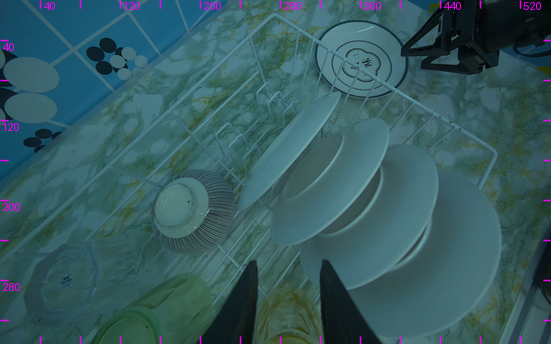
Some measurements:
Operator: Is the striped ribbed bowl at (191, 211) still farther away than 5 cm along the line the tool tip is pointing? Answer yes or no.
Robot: yes
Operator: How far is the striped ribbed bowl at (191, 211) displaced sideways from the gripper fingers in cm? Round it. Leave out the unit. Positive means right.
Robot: -11
